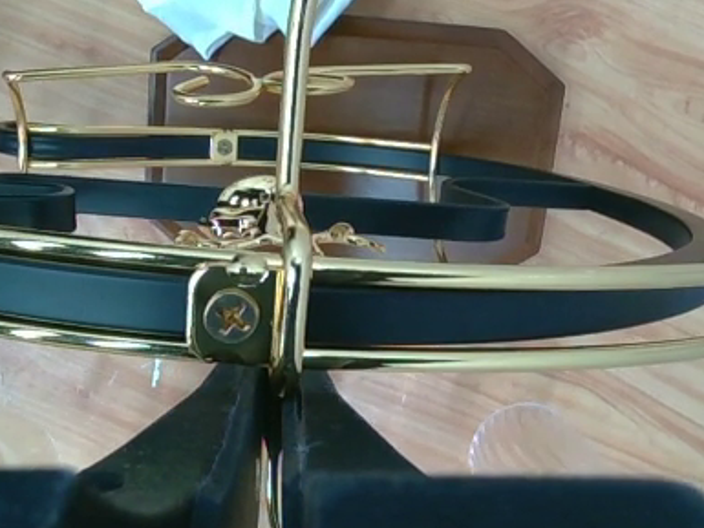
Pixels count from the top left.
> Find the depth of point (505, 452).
about 0.417 m
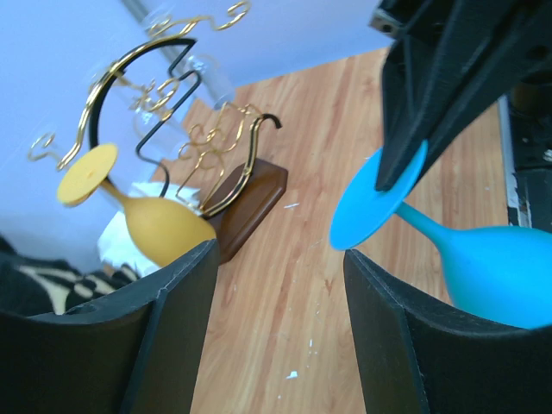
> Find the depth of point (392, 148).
about 0.168 m
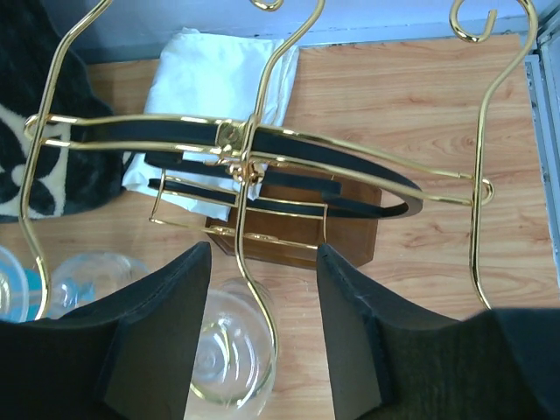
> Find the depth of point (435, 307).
about 0.418 m
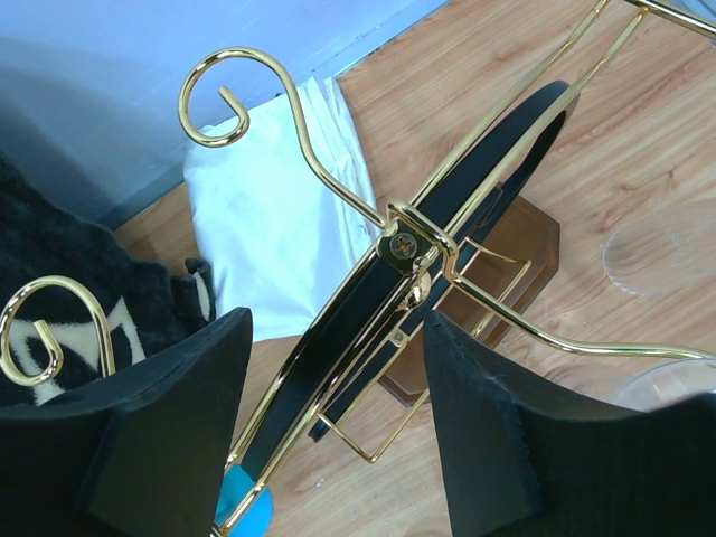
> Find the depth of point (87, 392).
about 0.079 m
